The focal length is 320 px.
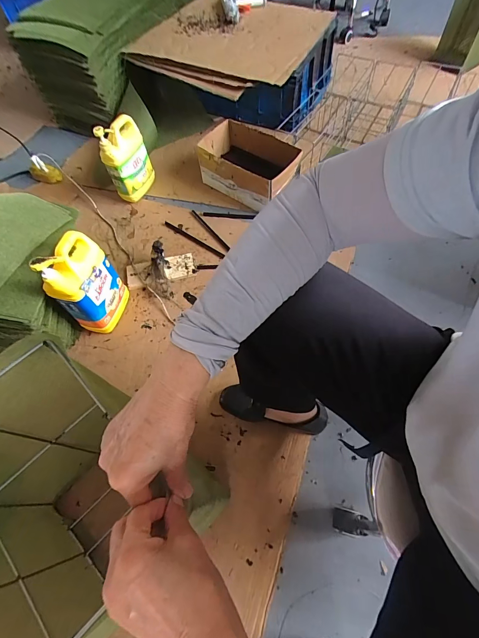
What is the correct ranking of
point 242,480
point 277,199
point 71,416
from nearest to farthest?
point 277,199
point 71,416
point 242,480

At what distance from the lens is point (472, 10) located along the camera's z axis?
4.022 feet

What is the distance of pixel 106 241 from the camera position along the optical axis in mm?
1007

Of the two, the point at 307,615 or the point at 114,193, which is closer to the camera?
the point at 307,615

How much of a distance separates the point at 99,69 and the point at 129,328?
2.792 ft

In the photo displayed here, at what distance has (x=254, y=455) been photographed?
0.70 m

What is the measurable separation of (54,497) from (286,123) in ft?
4.12

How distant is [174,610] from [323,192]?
0.35 meters

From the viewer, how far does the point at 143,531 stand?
0.799 feet

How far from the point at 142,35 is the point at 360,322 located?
4.216 feet

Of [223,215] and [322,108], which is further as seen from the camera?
[322,108]

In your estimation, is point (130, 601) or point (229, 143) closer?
point (130, 601)

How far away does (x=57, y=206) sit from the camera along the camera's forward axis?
0.80 m

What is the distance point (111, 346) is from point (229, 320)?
65.5 centimetres

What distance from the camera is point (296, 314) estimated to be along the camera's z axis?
354mm

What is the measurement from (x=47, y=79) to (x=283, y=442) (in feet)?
4.54

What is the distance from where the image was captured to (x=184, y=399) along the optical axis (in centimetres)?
26.8

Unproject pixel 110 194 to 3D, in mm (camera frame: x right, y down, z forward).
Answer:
(-435, -421, 1090)

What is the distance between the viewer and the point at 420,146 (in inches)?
8.51

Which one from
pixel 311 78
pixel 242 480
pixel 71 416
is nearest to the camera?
pixel 71 416

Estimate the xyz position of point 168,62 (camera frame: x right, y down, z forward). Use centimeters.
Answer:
(-21.9, -79.6, 100.2)

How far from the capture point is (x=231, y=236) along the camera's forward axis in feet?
3.22

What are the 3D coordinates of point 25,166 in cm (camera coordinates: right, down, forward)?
(-75.9, -54.3, 114.8)
